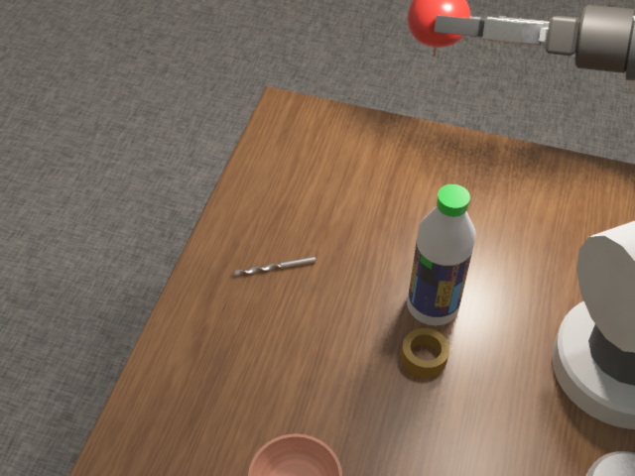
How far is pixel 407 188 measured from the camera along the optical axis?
1117 millimetres

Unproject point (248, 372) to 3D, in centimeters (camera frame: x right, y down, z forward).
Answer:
(-7.0, 13.7, 94.8)

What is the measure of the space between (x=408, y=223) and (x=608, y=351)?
286 millimetres

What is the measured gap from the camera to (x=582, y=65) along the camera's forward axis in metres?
1.04

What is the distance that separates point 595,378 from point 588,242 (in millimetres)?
156

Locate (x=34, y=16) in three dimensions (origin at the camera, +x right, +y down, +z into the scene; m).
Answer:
(-0.706, -0.552, 2.314)

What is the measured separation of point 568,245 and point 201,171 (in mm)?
1071

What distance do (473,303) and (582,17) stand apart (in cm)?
33.8

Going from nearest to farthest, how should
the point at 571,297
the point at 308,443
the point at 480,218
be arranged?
the point at 308,443 → the point at 571,297 → the point at 480,218

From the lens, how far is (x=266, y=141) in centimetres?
116.5

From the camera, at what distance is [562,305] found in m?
1.01

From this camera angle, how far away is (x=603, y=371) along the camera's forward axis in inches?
35.95

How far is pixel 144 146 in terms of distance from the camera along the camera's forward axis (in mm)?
2025

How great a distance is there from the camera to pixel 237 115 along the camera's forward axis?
82.41 inches

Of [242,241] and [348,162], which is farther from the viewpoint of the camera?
[348,162]

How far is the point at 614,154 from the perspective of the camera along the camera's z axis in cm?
203.4

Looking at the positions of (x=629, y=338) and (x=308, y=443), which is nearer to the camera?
(x=629, y=338)
